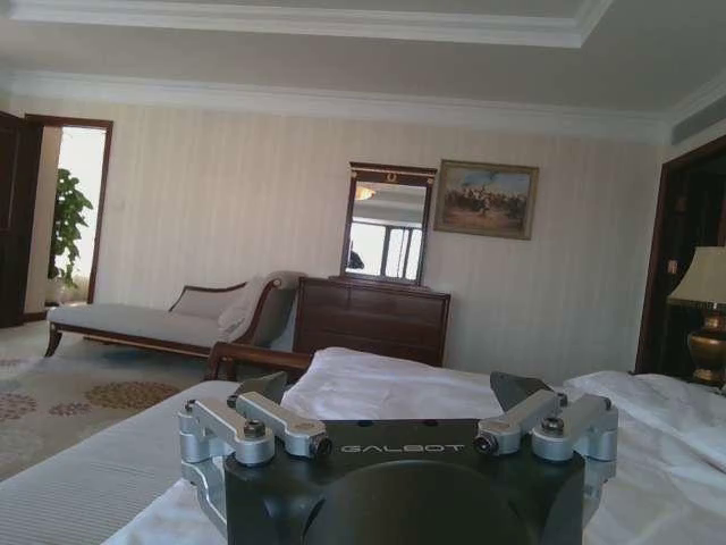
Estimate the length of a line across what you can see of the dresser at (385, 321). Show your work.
Actual span ≈ 112.7 cm
Edges: (297, 313), (445, 327)
Span in pixels = √((445 - 297)² + (327 - 313)²) = 149 px
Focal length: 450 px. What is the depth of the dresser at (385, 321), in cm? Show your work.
Distance = focal length × actual span / span in pixels = 450 × 112.7 / 149 = 340.4 cm
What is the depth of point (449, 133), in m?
3.770
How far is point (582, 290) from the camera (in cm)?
362.8
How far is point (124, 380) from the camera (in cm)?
310.3
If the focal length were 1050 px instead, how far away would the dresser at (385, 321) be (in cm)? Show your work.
Distance = focal length × actual span / span in pixels = 1050 × 112.7 / 149 = 794.2 cm
